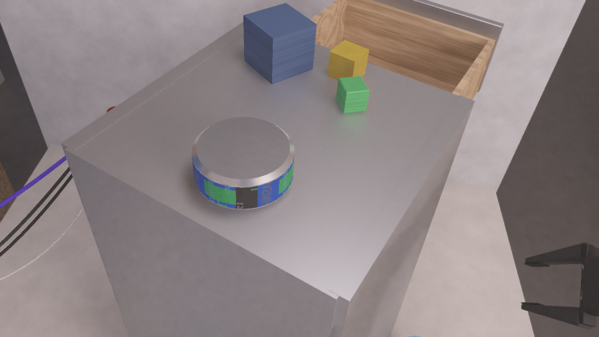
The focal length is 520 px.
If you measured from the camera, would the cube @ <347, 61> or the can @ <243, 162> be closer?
That would be the can.
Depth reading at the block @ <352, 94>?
507mm, roughly.
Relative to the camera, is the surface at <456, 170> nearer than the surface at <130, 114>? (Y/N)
N
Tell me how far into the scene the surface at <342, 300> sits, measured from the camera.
It's about 372mm away.
